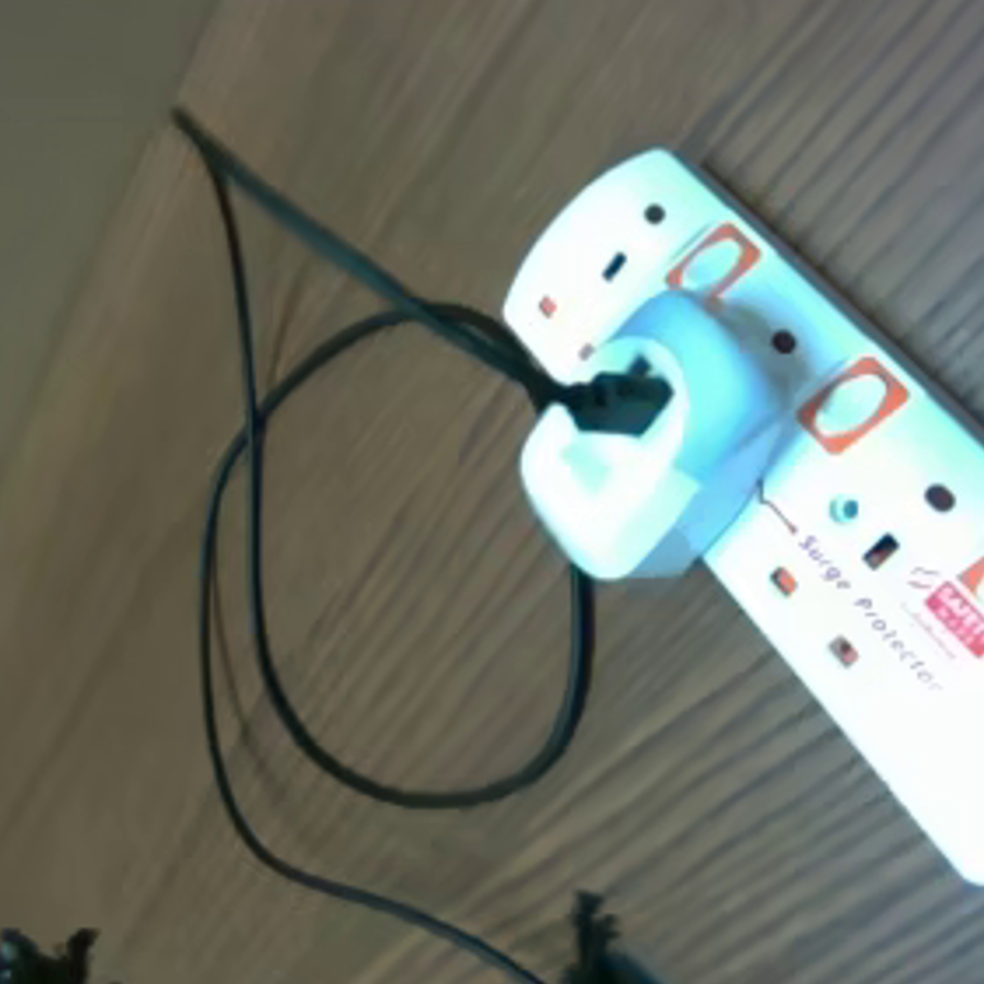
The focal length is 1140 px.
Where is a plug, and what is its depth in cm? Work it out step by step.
Location: (653, 439)
Edges: (564, 553), (742, 345)
Span in the image = sqrt((742 - 564)^2 + (553 - 345)^2) = 274 px
Physical span ≈ 6.7 cm
Distance = focal length * physical span / span in the image = 1140 * 6.7 / 274 = 27.9 cm
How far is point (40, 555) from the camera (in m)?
0.64
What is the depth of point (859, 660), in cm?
26.9
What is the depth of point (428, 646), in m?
0.41
